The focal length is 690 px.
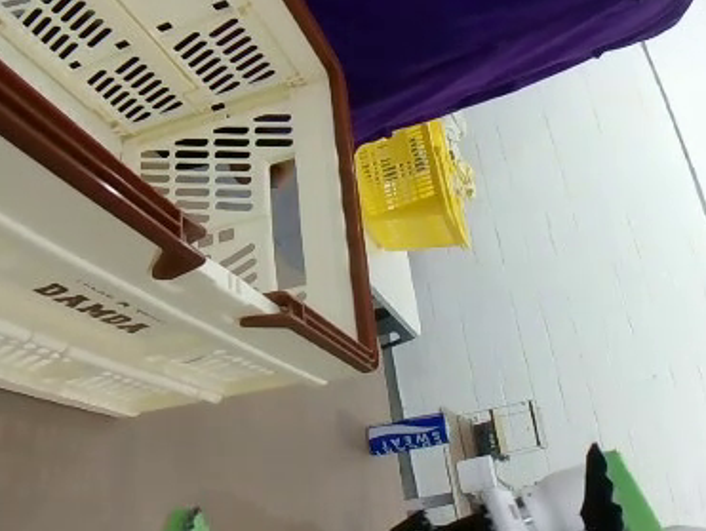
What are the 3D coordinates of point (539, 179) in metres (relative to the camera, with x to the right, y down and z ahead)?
(1.223, -0.581, 4.403)

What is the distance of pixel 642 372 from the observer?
3.752m

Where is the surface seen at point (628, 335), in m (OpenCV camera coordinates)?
(1.645, 0.408, 3.850)

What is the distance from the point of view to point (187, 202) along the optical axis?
540mm

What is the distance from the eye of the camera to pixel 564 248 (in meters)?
4.194

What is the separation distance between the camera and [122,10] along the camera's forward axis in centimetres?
44.3

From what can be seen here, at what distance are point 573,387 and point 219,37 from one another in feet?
12.611

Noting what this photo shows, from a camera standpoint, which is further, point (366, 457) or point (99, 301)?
point (366, 457)

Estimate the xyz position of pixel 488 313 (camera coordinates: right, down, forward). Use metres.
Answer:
(0.868, 0.302, 4.345)

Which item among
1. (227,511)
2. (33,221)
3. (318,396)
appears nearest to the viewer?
(33,221)

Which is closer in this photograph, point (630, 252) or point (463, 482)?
point (463, 482)

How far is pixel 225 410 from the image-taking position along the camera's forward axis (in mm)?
627

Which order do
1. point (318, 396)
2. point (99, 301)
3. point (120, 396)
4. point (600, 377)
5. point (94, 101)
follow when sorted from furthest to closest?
point (600, 377)
point (318, 396)
point (94, 101)
point (120, 396)
point (99, 301)

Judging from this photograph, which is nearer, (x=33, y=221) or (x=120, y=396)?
(x=33, y=221)

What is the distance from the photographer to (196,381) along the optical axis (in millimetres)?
410

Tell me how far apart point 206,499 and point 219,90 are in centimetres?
34.1

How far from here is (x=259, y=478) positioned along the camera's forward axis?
25.79 inches

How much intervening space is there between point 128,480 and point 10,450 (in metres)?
0.117

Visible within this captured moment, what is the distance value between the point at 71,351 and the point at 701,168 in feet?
14.062

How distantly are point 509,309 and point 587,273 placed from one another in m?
0.552

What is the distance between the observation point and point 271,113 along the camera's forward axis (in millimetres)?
540

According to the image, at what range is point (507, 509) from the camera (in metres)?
0.803

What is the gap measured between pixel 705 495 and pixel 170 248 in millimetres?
3959
